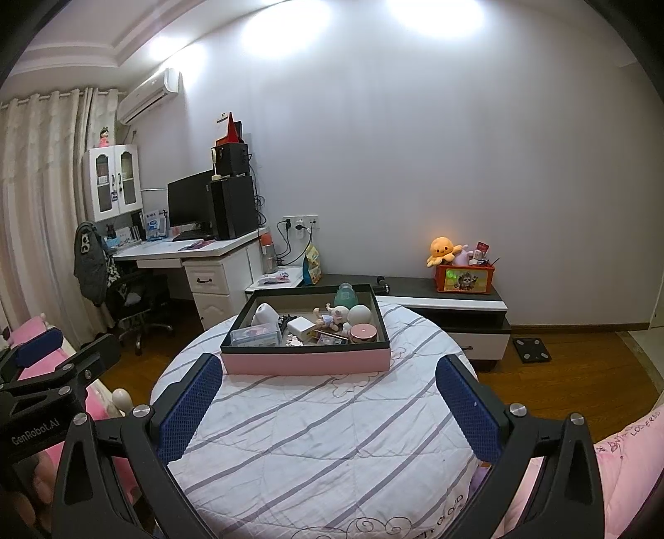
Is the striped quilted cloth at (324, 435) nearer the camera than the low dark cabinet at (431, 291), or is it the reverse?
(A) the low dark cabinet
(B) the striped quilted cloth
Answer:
(B)
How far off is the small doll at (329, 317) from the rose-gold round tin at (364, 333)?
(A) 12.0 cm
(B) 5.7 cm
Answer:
(A)
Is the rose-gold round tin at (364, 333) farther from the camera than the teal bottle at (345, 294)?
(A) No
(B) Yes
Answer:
(A)
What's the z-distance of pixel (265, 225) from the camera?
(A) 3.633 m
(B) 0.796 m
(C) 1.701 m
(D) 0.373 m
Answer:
(C)
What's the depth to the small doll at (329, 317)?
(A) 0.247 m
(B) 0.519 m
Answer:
(B)
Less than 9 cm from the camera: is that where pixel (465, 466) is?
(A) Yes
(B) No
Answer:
(B)
